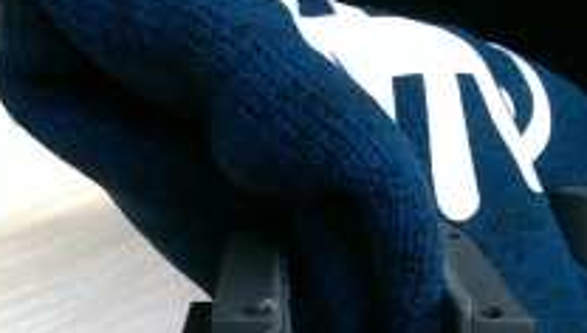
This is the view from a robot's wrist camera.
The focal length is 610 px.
### how far is it the surface at column 512, row 179 to the surface at column 179, row 125
Just about 92 millimetres.

### What distance is the surface at column 179, row 125 from the camera at?
About 105 millimetres.

### Checking: how far is the surface at column 546, row 261 from my camera right now?
I'd say 148 millimetres.

### Which one's nearer, the surface at column 122, row 272 or the surface at column 582, row 119?
Closer: the surface at column 582, row 119

### Is the surface at column 512, row 179 or is the surface at column 289, row 210 the farther one from the camera?
It's the surface at column 512, row 179.

### Depth estimate for the surface at column 26, row 286, please.
Approximately 227 millimetres.

